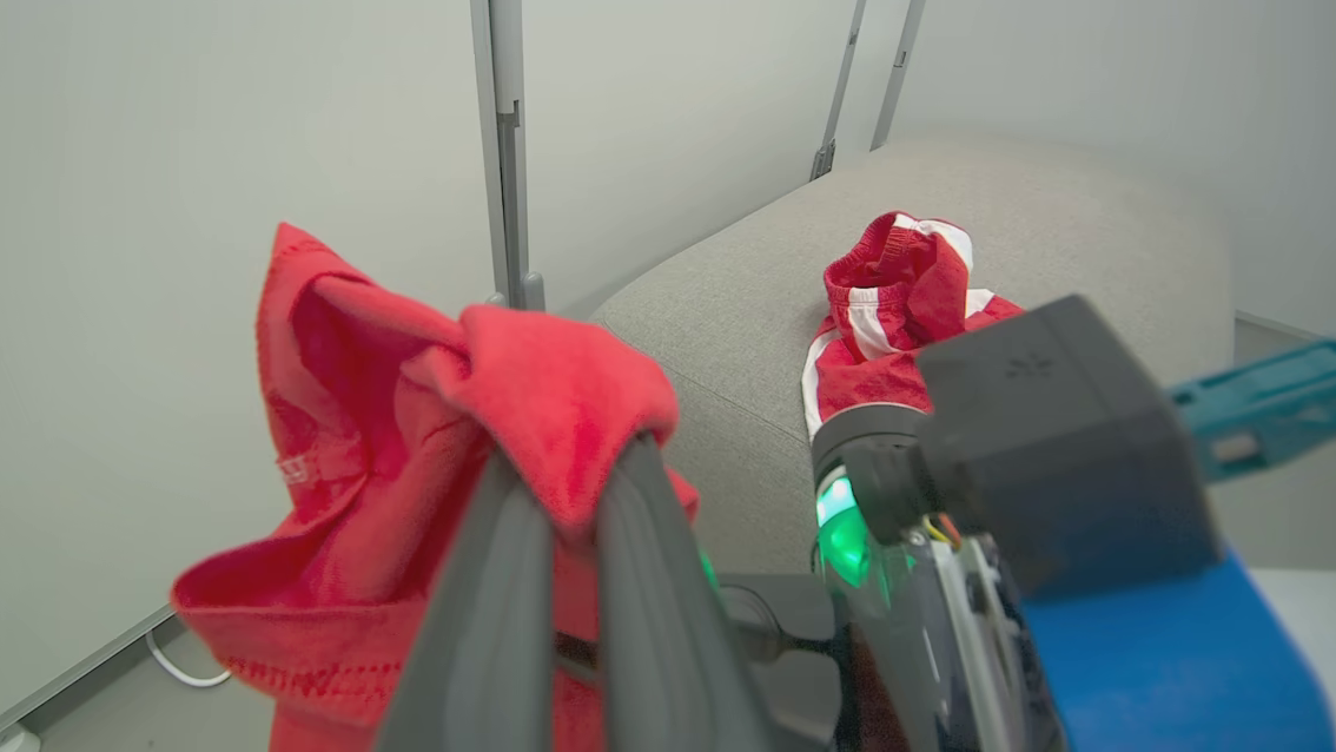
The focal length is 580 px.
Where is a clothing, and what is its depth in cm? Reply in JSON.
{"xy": [904, 302], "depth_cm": 48.4}
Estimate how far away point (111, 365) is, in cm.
49.9
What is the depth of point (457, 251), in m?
0.76
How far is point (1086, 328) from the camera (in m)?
0.08
